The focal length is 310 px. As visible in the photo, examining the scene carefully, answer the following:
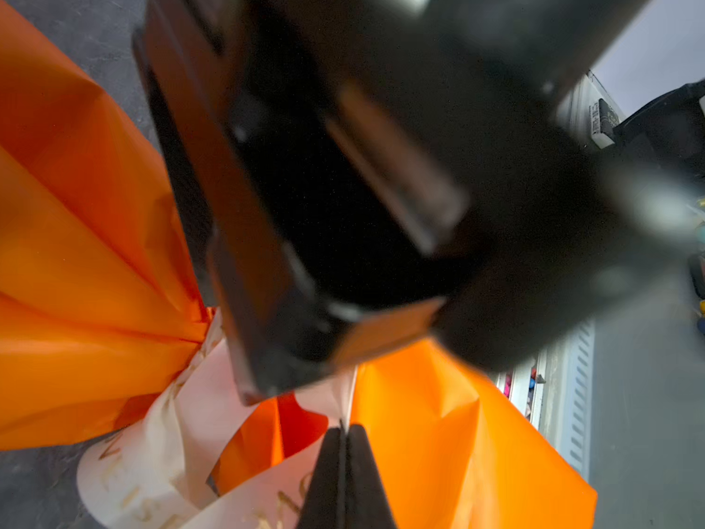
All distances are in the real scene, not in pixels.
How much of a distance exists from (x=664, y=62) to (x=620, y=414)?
0.530m

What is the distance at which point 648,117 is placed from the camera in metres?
0.289

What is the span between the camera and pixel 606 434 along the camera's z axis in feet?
1.072

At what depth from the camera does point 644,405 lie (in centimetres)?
37.7

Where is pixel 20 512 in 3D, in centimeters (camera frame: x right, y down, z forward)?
(-12.9, 9.0, 11.7)

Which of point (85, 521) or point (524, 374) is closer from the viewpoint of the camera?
point (85, 521)

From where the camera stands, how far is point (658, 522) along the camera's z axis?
0.336 meters

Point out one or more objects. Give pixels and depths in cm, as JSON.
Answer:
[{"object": "ribbon", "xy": [137, 475], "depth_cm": 10.2}]

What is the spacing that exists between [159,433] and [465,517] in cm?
10.7

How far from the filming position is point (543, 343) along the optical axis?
0.127ft

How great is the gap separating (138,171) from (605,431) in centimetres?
43.7

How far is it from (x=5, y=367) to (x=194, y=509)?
6.9 cm

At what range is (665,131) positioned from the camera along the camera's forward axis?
279mm

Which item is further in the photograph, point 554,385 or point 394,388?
point 554,385

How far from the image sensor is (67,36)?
163 millimetres

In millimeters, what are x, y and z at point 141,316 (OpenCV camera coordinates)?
(-67, 16, 98)

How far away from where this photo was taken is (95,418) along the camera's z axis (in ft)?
0.342

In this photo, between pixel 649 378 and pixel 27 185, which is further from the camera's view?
pixel 649 378
